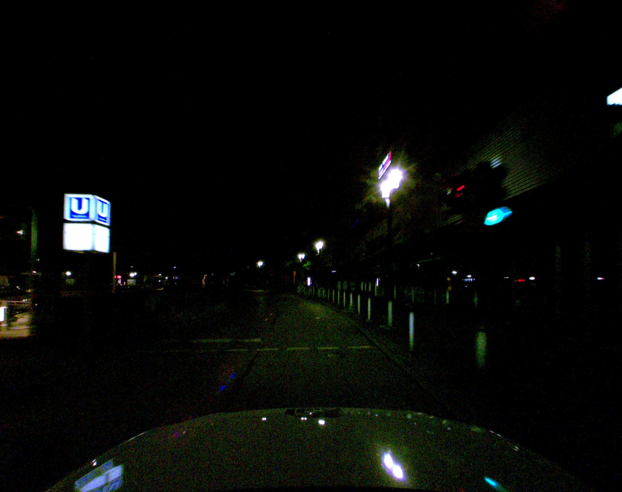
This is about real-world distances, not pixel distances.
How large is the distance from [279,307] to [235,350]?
13.1 metres

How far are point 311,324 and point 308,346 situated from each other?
4.15 metres

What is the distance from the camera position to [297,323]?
39.9 ft

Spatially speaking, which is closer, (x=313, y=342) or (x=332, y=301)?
(x=313, y=342)

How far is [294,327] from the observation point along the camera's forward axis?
37.0 ft

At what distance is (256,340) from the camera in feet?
28.9

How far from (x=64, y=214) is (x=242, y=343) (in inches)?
222

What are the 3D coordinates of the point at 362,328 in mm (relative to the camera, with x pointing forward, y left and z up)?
(10127, -1554, -2429)

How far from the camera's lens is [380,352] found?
715cm

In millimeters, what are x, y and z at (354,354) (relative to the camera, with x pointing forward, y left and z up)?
(7005, -923, -2215)

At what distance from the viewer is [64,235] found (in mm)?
8978

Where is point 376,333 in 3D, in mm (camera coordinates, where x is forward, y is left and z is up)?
(9395, -1838, -2393)

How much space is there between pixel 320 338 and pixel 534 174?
6059 millimetres

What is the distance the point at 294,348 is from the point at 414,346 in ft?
8.84

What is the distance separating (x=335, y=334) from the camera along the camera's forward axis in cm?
954

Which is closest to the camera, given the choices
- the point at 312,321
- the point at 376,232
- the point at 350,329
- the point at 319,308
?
the point at 350,329

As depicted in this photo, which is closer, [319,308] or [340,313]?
[340,313]

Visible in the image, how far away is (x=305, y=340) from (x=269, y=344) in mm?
1039

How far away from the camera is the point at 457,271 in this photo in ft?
44.7

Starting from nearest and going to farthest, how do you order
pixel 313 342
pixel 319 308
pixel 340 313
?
pixel 313 342
pixel 340 313
pixel 319 308

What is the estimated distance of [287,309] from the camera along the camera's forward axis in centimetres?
1844

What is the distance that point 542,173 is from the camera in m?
6.79
